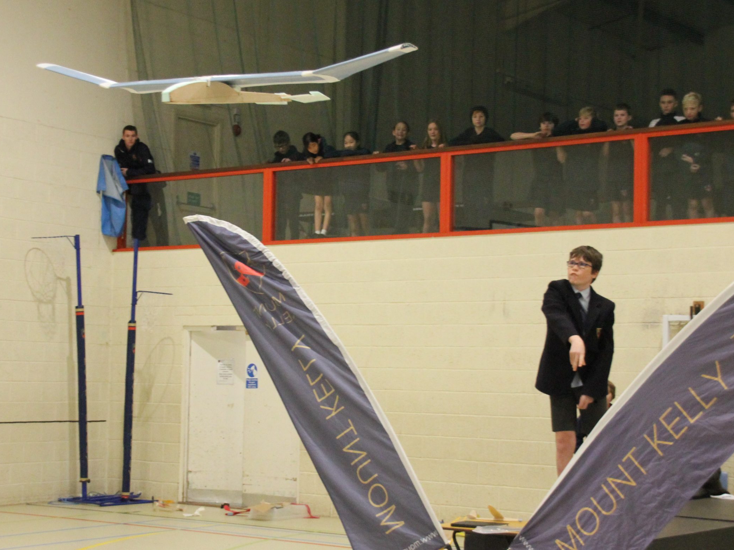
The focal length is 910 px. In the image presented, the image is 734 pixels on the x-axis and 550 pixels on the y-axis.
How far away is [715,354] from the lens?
325 centimetres

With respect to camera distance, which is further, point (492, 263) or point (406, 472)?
point (492, 263)

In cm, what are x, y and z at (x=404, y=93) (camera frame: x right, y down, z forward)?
(40, -196, 985)

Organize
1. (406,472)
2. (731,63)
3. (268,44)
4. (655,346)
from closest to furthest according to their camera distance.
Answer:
1. (406,472)
2. (655,346)
3. (731,63)
4. (268,44)

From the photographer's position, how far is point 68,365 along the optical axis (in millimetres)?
9451

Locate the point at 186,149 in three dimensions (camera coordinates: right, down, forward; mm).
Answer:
(-2055, -1433, 10504)

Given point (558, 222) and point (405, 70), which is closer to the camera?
point (558, 222)

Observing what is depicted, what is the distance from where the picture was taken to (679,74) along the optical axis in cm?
904

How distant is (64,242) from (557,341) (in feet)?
22.2

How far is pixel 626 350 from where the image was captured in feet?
22.9

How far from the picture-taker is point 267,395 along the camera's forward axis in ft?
28.9

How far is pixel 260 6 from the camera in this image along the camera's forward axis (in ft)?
34.2

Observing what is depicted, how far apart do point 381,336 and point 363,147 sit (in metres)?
2.53

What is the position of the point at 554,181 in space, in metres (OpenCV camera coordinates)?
(1.52, -0.76, 7.34)

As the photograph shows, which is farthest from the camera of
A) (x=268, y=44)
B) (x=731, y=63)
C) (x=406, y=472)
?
(x=268, y=44)

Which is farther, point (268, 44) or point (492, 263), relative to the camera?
point (268, 44)

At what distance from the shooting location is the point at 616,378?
23.0 ft

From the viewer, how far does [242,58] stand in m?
10.1

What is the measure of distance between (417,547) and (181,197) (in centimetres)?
657

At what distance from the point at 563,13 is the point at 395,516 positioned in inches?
300

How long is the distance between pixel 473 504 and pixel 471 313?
158 cm

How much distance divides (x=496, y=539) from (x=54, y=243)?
275 inches

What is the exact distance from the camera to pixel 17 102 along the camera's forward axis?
30.2 feet
